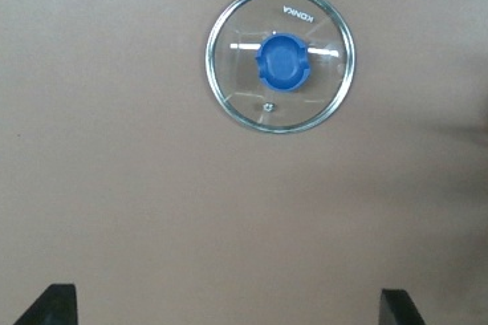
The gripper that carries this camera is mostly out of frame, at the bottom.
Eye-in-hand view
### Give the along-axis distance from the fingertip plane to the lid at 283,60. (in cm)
About 39 cm along the axis.

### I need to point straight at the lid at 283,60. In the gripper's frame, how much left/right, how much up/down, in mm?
It's 33 mm to the right and 95 mm up in the gripper's frame.

